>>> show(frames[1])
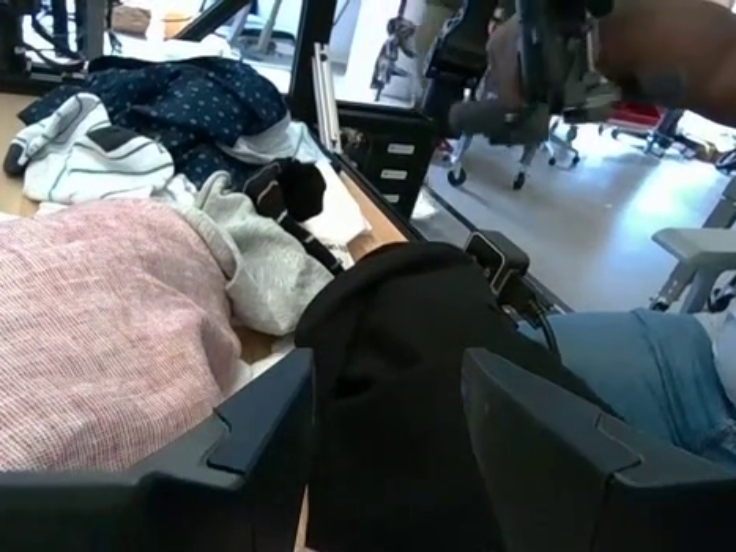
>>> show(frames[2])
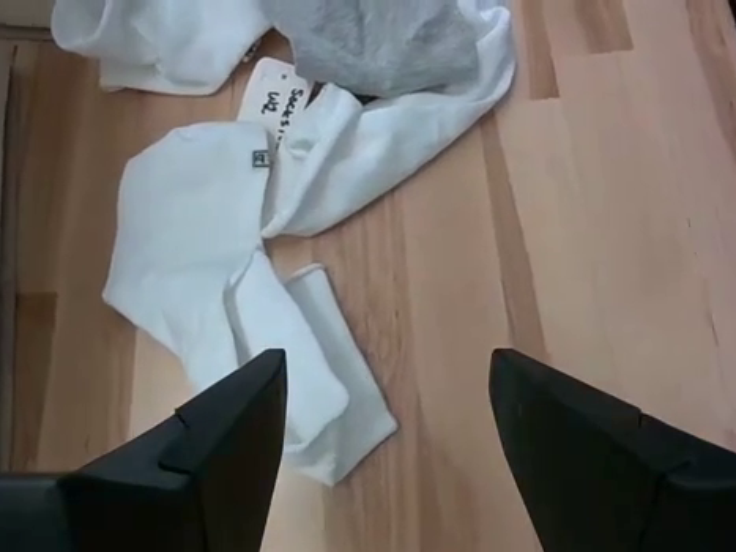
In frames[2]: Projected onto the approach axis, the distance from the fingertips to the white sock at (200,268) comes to 5 inches.
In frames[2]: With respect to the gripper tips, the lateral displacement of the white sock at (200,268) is 3 inches to the left.
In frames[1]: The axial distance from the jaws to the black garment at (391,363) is 4 inches.
